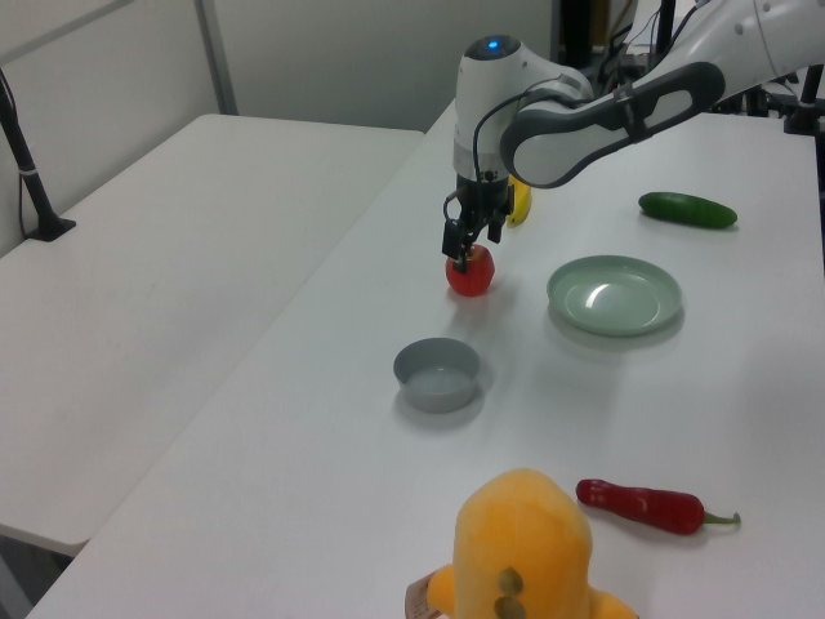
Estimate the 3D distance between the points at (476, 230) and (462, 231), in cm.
3.6
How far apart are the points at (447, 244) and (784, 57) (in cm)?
49.8
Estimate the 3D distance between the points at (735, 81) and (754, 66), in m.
0.024
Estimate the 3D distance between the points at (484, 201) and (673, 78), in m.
0.330
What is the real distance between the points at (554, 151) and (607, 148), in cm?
6.1
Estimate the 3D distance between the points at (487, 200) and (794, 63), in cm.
41.8
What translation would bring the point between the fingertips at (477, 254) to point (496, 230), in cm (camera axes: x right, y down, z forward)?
3.1, -3.9, 0.5
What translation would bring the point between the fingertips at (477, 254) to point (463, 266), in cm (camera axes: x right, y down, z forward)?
-2.5, 2.0, -4.1
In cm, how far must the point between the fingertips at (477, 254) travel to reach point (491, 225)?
5.3
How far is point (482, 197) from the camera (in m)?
1.108
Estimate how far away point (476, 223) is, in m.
1.154
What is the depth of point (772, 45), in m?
0.838
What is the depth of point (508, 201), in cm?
120.8
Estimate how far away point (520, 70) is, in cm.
97.7
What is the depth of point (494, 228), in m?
1.240
